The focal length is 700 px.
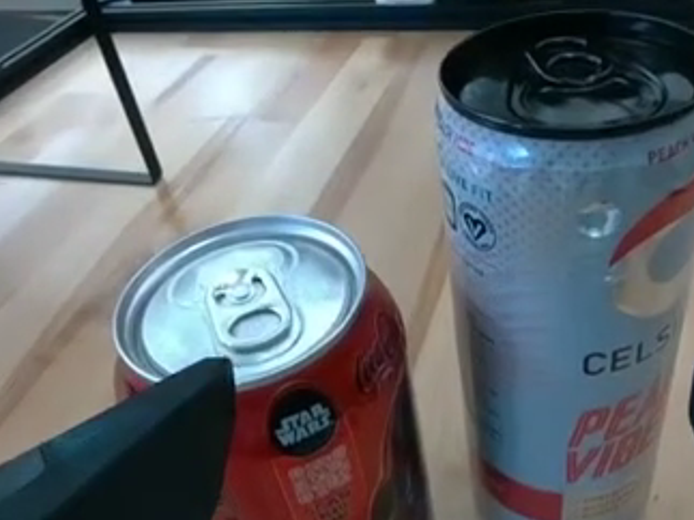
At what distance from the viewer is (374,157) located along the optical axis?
421mm

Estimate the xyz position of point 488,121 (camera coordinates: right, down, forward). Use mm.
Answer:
(26, -25, 123)

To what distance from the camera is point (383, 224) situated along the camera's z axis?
367 mm

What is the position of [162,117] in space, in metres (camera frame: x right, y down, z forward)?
(-0.131, -0.102, 0.510)

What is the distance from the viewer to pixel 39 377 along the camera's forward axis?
1.051 feet

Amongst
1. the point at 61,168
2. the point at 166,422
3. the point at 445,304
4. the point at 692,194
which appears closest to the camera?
the point at 166,422

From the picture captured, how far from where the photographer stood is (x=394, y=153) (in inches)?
16.60

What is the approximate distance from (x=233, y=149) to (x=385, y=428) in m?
0.335

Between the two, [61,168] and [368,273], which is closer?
[368,273]

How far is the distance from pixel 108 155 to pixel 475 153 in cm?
39.3

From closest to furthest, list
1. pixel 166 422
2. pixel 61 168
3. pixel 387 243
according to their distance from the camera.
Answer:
1. pixel 166 422
2. pixel 387 243
3. pixel 61 168

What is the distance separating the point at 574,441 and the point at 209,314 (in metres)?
0.092

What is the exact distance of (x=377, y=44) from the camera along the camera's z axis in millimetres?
553

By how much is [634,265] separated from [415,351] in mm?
170

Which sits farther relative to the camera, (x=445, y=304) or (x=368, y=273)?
(x=445, y=304)

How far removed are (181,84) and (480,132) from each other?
0.459 metres

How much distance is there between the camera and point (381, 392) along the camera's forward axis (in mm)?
144

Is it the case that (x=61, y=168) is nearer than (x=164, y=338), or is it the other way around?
(x=164, y=338)

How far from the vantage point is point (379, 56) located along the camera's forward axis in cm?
53.1

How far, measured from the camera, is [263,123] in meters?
0.478

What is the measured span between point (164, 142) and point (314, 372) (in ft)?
1.235

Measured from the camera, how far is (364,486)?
15.0 cm

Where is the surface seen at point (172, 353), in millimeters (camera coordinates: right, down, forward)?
(-34, 18, 139)
